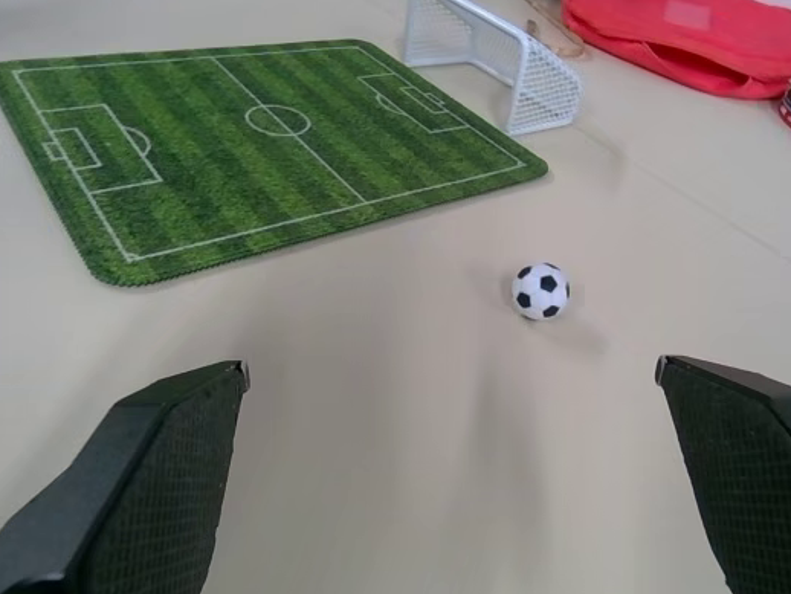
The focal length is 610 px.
Q: Can you estimate how wide the soccer ball at <539, 290> actually is?
A: My estimate is 2.3cm.
